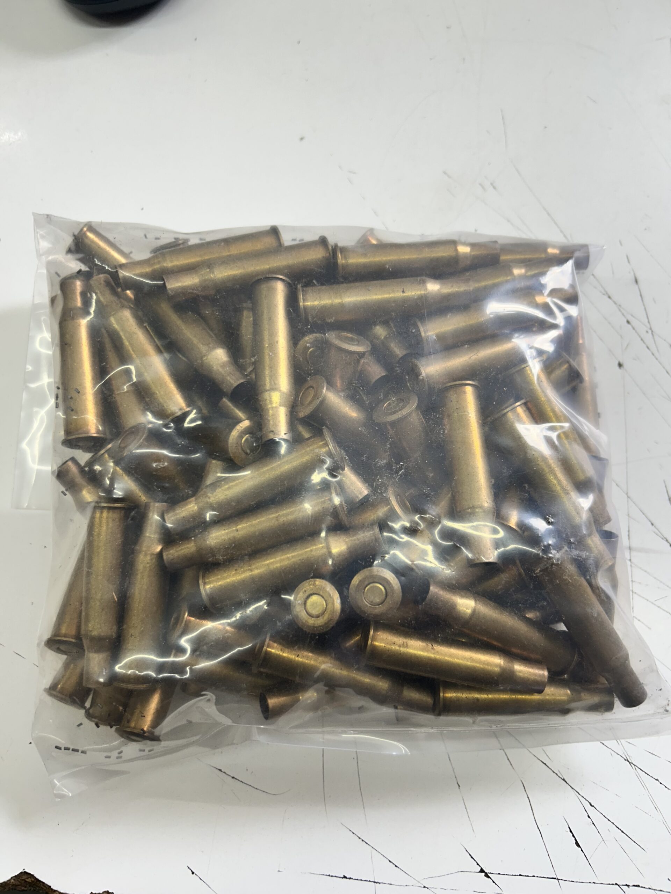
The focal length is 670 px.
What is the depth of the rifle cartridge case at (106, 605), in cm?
21.1
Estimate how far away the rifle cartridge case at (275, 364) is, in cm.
20.6
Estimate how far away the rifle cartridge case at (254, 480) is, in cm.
19.6
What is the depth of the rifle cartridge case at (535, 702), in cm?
20.9
